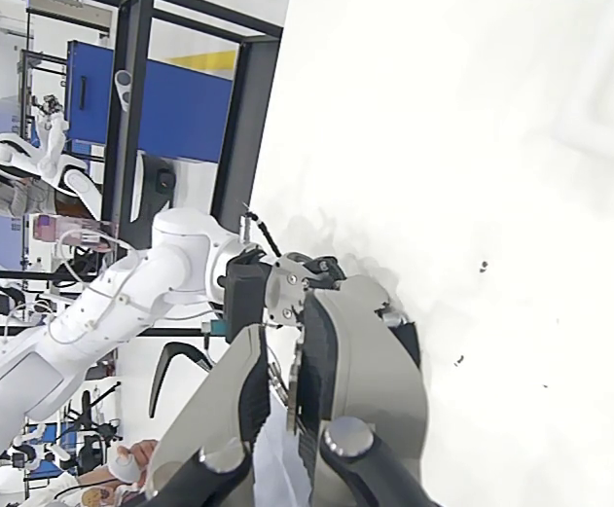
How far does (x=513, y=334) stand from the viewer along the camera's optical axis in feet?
1.172

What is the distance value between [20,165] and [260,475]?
279.9 centimetres

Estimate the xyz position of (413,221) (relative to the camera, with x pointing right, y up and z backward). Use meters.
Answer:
(0.101, 0.030, -0.468)

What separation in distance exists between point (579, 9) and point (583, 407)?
28.0 cm

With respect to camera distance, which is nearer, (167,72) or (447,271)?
(447,271)

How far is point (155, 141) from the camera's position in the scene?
2.317 meters

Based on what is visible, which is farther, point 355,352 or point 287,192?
point 287,192

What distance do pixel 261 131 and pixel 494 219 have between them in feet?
3.433

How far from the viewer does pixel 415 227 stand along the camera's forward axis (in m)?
0.465

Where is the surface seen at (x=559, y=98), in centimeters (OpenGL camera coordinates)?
(18.2, 11.2, -35.0)

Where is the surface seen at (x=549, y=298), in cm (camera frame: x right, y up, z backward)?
(17.5, -3.3, -33.6)

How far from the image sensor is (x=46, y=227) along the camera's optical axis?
115.9cm

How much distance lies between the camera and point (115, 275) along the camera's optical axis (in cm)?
54.5

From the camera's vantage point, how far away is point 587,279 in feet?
1.032

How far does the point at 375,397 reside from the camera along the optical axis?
9.7cm

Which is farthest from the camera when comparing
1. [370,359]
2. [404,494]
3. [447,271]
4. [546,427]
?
[447,271]

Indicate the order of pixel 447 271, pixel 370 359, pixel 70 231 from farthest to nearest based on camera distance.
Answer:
pixel 70 231 → pixel 447 271 → pixel 370 359

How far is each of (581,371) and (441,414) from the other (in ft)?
0.452

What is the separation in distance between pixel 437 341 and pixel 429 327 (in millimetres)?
16

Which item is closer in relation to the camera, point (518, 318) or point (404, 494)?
point (404, 494)

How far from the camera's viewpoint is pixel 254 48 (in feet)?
4.692

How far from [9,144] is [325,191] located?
2.975 metres

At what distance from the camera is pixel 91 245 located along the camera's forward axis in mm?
1270
